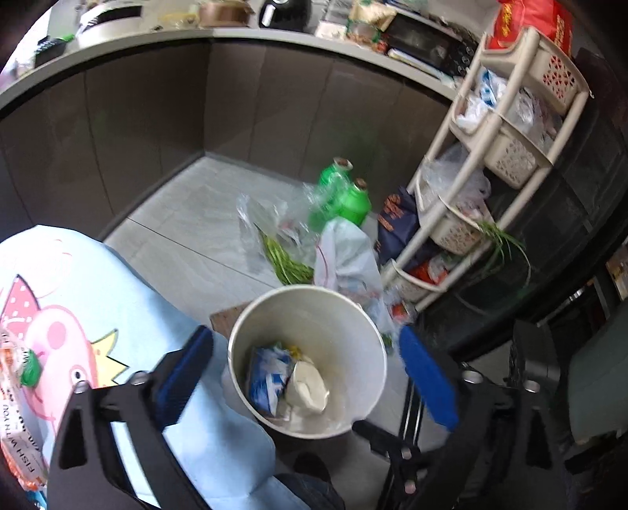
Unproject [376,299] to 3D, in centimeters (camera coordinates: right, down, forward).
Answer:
(24.3, 12.7, 82.9)

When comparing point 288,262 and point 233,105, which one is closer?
point 288,262

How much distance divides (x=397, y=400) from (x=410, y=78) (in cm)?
119.3

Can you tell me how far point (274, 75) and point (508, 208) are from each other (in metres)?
1.03

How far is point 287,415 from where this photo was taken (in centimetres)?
35.9

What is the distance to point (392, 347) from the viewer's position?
2.631 ft

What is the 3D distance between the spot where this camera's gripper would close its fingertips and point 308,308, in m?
0.22

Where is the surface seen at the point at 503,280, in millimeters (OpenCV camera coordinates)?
(532, 45, 499)

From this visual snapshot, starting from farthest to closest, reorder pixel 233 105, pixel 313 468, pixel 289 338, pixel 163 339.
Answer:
pixel 233 105, pixel 313 468, pixel 289 338, pixel 163 339

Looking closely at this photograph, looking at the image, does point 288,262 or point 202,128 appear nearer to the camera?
point 288,262

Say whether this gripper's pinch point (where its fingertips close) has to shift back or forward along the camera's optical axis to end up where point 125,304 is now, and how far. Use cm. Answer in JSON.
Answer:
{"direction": "forward", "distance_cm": 2.1}

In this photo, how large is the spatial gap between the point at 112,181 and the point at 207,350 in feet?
3.28

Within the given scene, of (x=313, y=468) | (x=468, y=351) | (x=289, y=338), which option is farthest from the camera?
(x=468, y=351)

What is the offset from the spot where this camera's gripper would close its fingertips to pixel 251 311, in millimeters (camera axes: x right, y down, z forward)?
(-68, 22, 149)

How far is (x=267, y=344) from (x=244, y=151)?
3.584 ft

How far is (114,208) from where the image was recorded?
754 millimetres

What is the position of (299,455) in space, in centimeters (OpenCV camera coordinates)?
(-2.6, 55.0, 53.4)

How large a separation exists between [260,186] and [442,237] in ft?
2.97

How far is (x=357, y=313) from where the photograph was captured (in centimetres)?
31.9

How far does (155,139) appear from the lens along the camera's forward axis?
810 millimetres

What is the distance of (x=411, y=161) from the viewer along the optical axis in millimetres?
938

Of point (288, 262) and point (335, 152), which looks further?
point (335, 152)

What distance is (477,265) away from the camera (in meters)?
0.62

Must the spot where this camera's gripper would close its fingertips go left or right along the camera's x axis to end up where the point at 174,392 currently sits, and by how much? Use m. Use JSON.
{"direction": "left", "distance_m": 0.049}

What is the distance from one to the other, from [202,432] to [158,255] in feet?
2.82

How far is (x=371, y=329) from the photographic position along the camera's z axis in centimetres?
30.7

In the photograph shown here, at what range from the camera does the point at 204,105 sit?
1.00 meters
